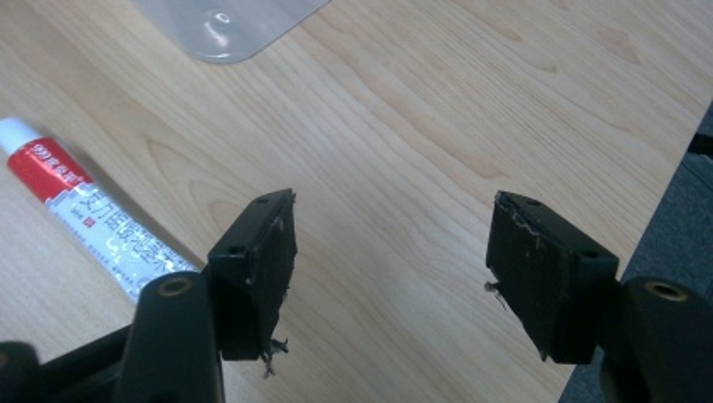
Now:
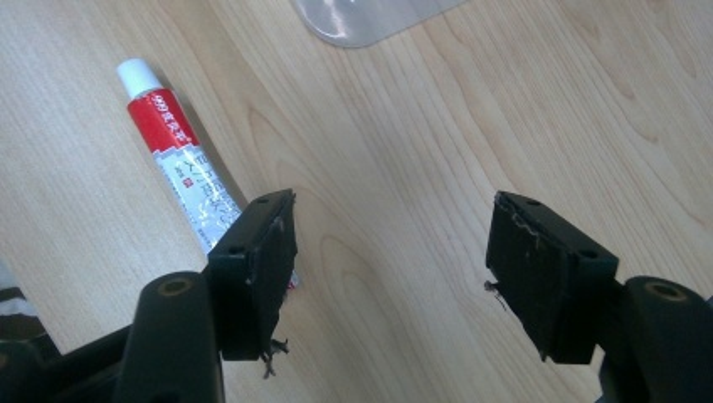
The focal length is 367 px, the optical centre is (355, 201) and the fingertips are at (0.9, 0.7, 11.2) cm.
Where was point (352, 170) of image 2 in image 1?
[268, 171]
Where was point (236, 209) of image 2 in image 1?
[149, 235]
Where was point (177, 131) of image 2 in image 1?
[66, 174]
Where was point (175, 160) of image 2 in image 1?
[70, 203]
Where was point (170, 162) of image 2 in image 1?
[65, 206]
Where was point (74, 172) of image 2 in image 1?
out of view
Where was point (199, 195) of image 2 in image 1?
[104, 231]
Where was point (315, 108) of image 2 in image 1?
[215, 123]
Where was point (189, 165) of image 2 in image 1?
[86, 203]
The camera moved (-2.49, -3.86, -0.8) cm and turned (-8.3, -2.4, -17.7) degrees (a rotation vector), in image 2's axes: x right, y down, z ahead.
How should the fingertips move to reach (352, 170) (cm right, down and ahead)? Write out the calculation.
Same point in image 1: (268, 171)
Lens distortion: small
Corrected for the turn = (268, 171) rotated by (8.3, 2.4, 17.7) degrees = (303, 94)
Parallax in y = 94 - 170 = -76 px
Pixels from centre = 94 - 201 = -107 px
Depth = (focal length * move down - pixels from centre * move ahead) / parallax = (367 * (-3.86) - (-107) * (-0.8)) / (-76) = (-1416.62 - 85.6) / (-76) = -1502.22 / (-76) = 19.8 cm
Right of the camera = (x - centre x) * depth / focal length = (352 - 355) * 19.8 / 367 = -0.2 cm
Down from the camera = (y - centre y) * depth / focal length = (170 - 201) * 19.8 / 367 = -1.7 cm
Offset = (right, down, depth) - fingertips = (-0.2, -1.7, 19.8) - (0.9, 0.7, 11.2) = (-1.1, -2.4, 8.6) cm
Would closing now pinch that exact spot? no
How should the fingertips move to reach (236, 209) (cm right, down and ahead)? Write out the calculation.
Same point in image 1: (149, 235)
Lens distortion: small
Corrected for the turn = (149, 235) rotated by (8.3, 2.4, 17.7) degrees = (174, 121)
Parallax in y = 121 - 209 = -88 px
Pixels from centre = 121 - 201 = -80 px
Depth = (focal length * move down - pixels from centre * move ahead) / parallax = (367 * (-3.86) - (-80) * (-0.8)) / (-88) = (-1416.62 - 64) / (-88) = -1480.62 / (-88) = 16.8 cm
Right of the camera = (x - centre x) * depth / focal length = (236 - 355) * 16.8 / 367 = -5.4 cm
Down from the camera = (y - centre y) * depth / focal length = (209 - 201) * 16.8 / 367 = 0.4 cm
Offset = (right, down, depth) - fingertips = (-5.4, 0.4, 16.8) - (0.9, 0.7, 11.2) = (-6.3, -0.3, 5.6) cm
Would closing now pinch that exact spot? no
